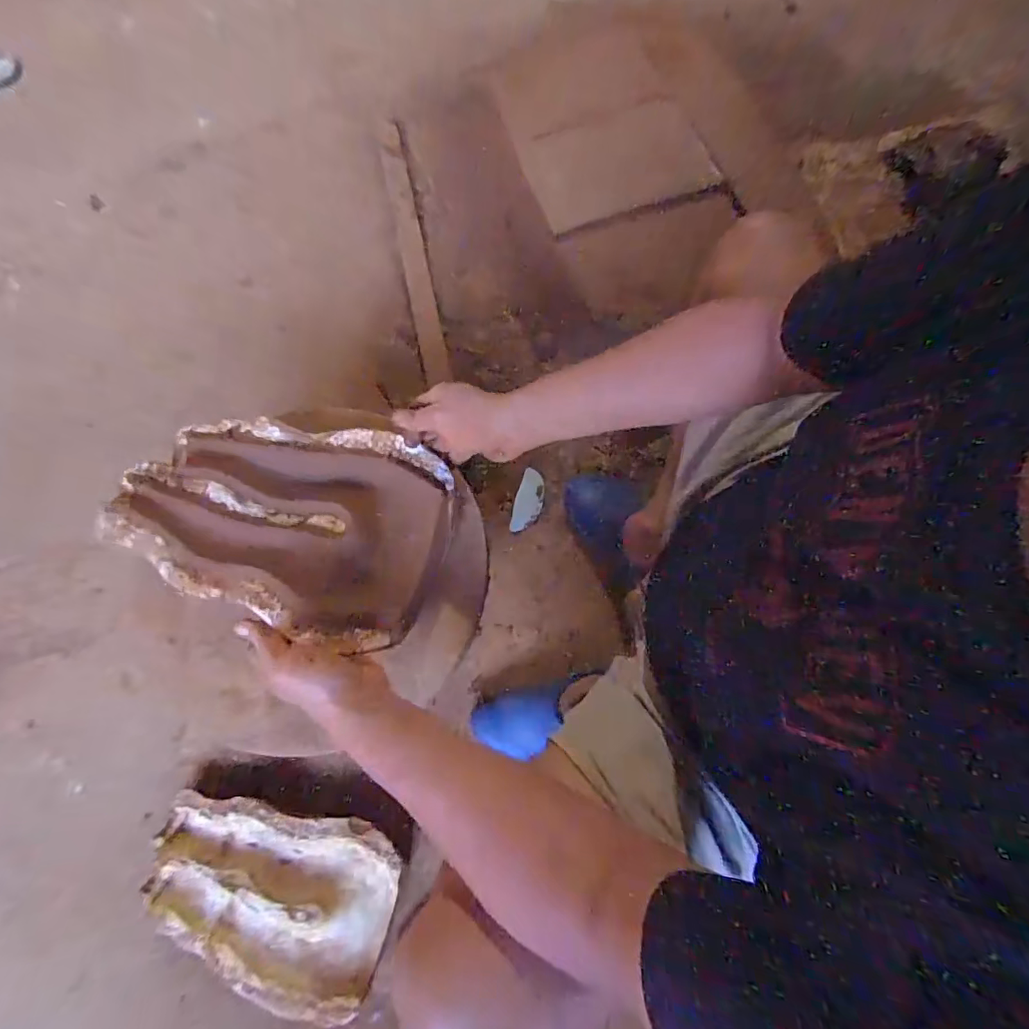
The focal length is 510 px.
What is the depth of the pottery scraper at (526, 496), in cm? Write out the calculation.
Endpoints: (532, 467), (516, 533)
Real size ≈ 11.7 cm
Apparent size = √((532 - 516)² + (533 - 467)²) = 68 px
Distance from the camera = focal length · real size / apparent size = 510 · 11.7 / 68 = 87.8 cm
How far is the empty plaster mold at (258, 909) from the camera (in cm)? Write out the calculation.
Endpoints: (146, 881), (384, 944)
Real size ≈ 34.2 cm
Apparent size = √((384 - 146)² + (944 - 881)²) = 246 px
Distance from the camera = focal length · real size / apparent size = 510 · 34.2 / 246 = 70.9 cm
